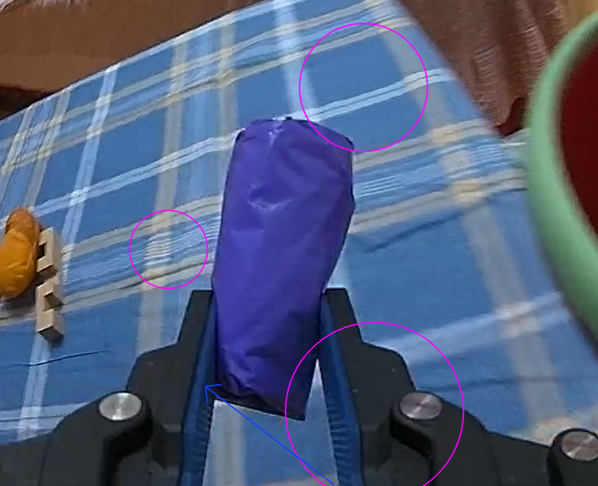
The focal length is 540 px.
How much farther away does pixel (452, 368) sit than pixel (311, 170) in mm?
57 mm.

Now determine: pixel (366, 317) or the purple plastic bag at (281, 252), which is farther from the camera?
Pixel (366, 317).

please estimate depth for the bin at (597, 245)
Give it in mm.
166 mm.

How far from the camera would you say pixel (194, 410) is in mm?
82 mm.

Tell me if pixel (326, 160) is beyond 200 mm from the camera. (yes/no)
No.

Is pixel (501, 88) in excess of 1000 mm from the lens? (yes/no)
No.

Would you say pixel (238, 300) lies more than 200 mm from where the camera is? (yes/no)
No.

